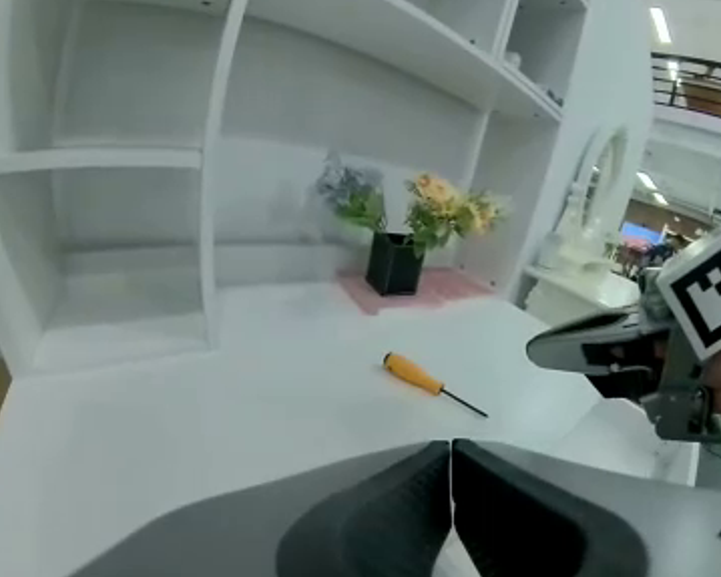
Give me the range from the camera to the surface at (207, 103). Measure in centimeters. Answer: Somewhere near 32.1 centimeters.
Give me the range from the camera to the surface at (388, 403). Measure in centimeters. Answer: Somewhere near 38.4 centimeters.
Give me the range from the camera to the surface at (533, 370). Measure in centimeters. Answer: Somewhere near 47.3 centimeters.
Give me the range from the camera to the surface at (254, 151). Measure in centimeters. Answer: Somewhere near 58.0 centimeters.
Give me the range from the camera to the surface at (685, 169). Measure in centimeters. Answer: Somewhere near 238.0 centimeters.
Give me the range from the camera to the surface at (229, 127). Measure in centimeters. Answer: Somewhere near 54.1 centimeters.
